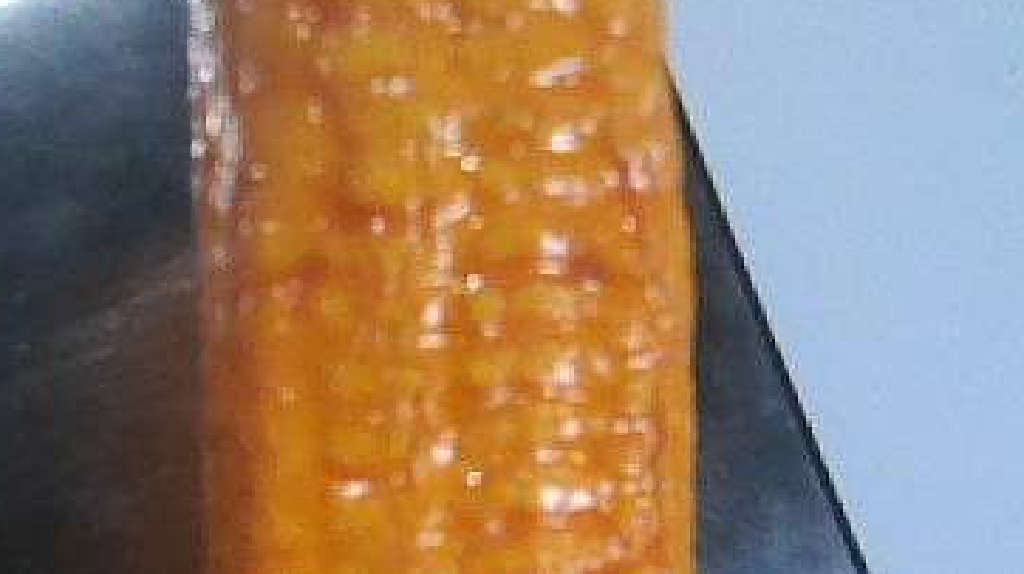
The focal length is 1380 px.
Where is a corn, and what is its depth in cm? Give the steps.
Pixel: (445, 224)
Edges: (207, 517), (688, 503)
Apparent size = √((688 − 207)² + (517 − 503)²) = 481 px
True size ≈ 3.3 cm
Distance = focal length × true size / apparent size = 1380 × 3.3 / 481 = 9.5 cm
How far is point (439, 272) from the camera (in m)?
0.091
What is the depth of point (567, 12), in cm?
9.4
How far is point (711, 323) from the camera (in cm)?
19.2
